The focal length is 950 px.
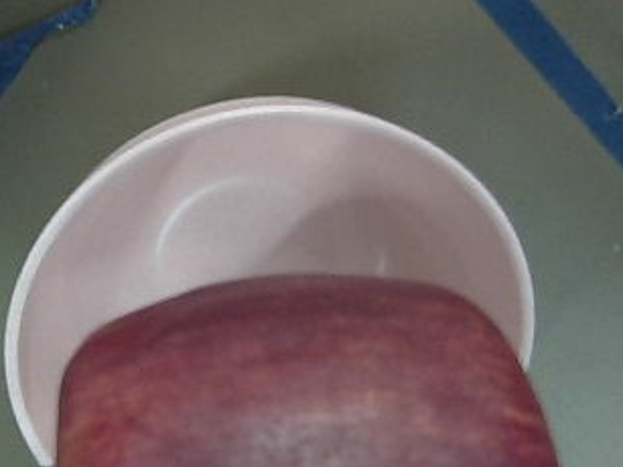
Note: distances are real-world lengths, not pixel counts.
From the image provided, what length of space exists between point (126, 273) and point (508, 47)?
0.12m

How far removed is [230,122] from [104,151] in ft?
0.11

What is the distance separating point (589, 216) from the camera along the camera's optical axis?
0.28 meters

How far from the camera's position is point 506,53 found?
0.25 meters

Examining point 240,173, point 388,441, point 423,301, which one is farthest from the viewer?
point 240,173

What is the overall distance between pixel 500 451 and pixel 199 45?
145mm

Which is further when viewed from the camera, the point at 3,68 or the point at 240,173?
the point at 240,173

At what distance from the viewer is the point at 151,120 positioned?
0.24 metres

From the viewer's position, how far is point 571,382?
0.978 ft

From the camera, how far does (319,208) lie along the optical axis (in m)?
0.26

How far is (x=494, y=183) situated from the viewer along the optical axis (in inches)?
10.49

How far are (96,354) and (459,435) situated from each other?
53mm

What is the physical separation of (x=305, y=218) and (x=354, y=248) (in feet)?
0.06

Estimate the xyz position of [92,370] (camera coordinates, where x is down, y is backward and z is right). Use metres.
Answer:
(0.020, -0.135, -0.032)

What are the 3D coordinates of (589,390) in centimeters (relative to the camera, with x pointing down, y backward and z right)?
(4.9, -30.0, 8.5)

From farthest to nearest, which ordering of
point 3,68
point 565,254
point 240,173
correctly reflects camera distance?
point 565,254 > point 240,173 > point 3,68

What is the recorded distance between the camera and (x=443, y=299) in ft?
0.48

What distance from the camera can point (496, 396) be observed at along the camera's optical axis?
0.430ft

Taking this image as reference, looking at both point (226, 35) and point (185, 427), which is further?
point (226, 35)

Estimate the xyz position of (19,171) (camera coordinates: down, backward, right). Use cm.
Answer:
(-1.6, -24.3, -7.6)

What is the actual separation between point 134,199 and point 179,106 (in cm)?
2.7

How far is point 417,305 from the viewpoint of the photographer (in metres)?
0.14

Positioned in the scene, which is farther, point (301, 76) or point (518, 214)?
point (518, 214)
